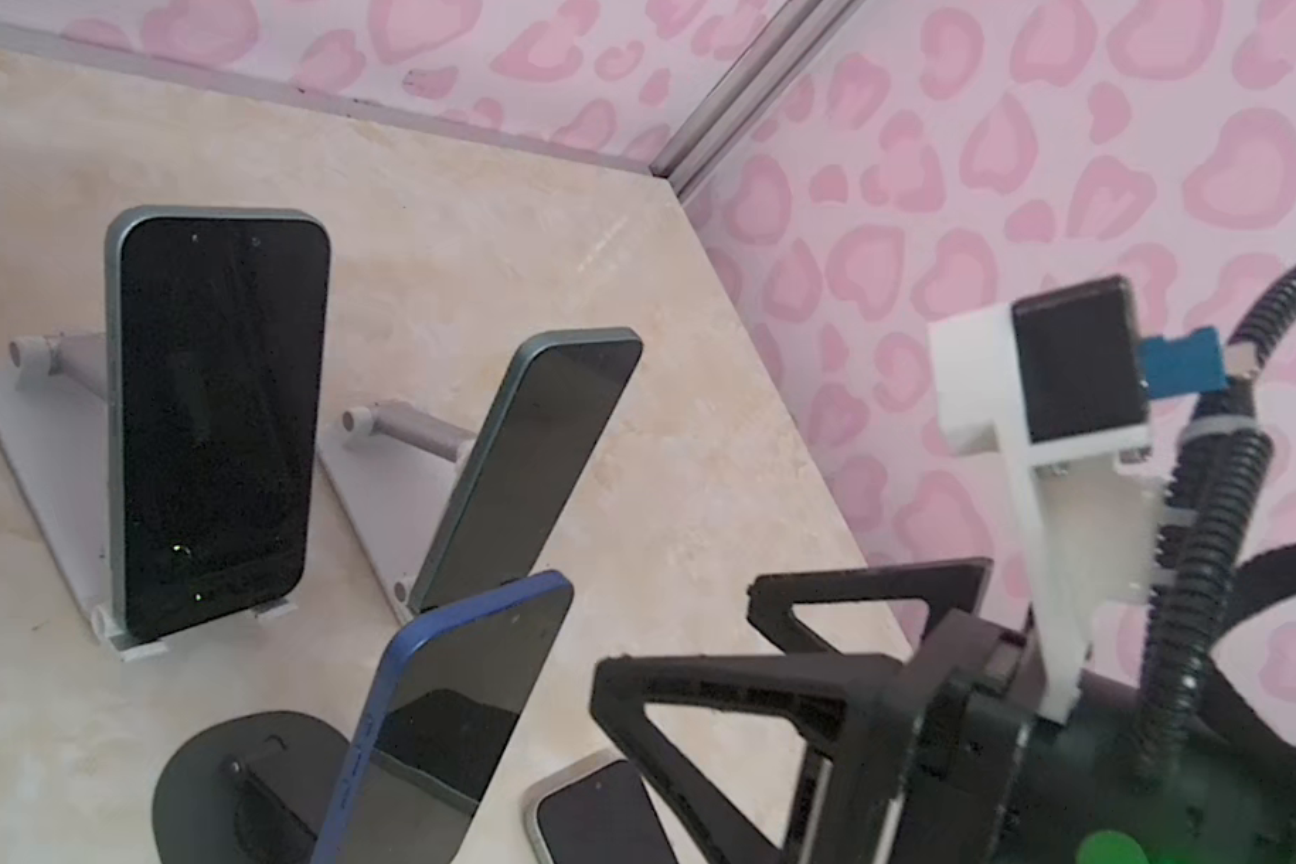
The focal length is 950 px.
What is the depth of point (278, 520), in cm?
36.9
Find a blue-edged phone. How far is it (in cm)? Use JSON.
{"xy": [461, 663], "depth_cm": 27.8}
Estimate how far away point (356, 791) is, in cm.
27.6
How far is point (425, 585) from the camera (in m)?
0.423
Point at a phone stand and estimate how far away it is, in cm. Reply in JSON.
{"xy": [46, 380], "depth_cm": 37.3}
